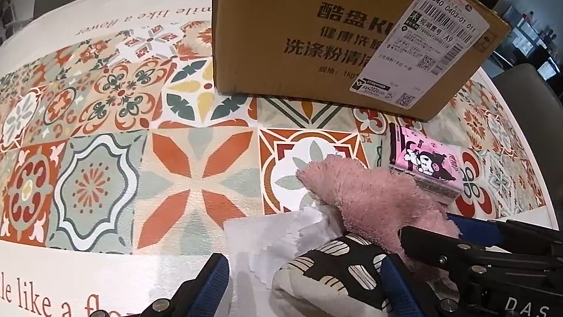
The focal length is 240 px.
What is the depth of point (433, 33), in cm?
13.4
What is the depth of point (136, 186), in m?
0.14
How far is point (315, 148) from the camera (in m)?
0.19
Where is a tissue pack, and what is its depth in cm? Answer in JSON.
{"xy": [426, 162], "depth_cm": 16.7}
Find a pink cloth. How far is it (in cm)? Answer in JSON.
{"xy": [367, 197], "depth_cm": 12.4}
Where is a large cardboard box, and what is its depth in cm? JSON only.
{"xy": [327, 23], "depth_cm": 13.2}
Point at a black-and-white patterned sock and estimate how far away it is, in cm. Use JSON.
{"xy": [331, 280], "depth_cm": 9.6}
